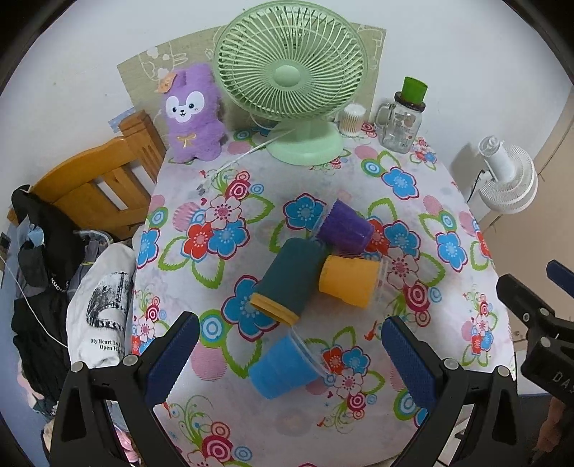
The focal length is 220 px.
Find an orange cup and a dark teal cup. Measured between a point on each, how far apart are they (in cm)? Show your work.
Orange cup: pixel (349, 280), depth ≈ 26.4 cm
Dark teal cup: pixel (290, 276), depth ≈ 27.5 cm
Gap across the image ≈ 7.3 cm
Depth gap = 27.5 - 26.4 = 1.1 cm
Total distance = sqrt(gap across the image^2 + depth gap^2) = sqrt(7.3^2 + 1.1^2) = 7.4 cm
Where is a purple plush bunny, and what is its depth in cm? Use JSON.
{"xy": [191, 115], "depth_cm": 35.3}
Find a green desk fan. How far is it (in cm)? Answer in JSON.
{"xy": [292, 79], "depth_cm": 22.4}
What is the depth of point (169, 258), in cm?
34.8
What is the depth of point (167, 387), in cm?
6.9
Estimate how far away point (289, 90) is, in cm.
24.4
